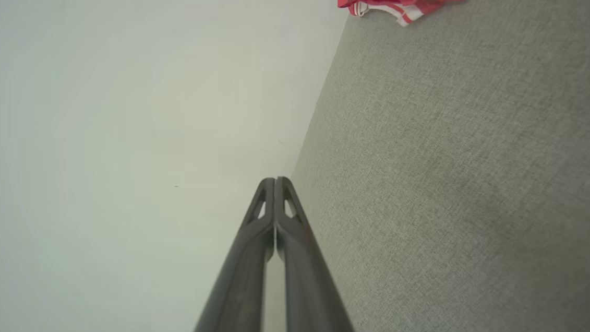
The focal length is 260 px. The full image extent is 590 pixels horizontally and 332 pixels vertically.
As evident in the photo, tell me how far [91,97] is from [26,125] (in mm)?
142

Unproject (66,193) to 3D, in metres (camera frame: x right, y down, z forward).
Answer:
(-0.569, 0.070, 0.603)

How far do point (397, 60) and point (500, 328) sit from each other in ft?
0.741

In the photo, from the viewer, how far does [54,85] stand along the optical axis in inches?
19.51

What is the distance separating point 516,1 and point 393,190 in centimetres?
15.3

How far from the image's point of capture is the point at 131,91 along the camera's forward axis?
55.4 cm

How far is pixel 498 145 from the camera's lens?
0.151 m

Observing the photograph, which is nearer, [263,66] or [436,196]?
[436,196]

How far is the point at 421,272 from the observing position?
18.5 cm

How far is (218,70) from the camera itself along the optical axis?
0.557 m

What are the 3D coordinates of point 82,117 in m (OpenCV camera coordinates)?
(-0.497, -0.113, 0.566)

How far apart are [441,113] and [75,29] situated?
65.8cm

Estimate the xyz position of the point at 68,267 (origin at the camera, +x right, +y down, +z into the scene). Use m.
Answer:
(-0.712, 0.321, 0.763)

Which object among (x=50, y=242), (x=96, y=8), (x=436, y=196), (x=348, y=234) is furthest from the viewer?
(x=50, y=242)

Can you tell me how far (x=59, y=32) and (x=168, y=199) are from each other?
1.471ft

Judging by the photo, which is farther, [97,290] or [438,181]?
[97,290]

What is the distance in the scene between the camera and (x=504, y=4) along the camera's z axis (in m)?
0.162

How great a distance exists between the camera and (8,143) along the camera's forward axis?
1.670 ft

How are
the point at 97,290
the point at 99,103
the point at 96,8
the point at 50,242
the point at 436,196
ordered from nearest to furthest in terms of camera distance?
the point at 436,196, the point at 96,8, the point at 99,103, the point at 50,242, the point at 97,290

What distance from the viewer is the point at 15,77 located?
0.459 m

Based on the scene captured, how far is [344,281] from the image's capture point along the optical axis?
0.877 ft

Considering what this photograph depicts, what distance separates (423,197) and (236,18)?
504 millimetres

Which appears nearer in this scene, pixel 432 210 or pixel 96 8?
pixel 432 210
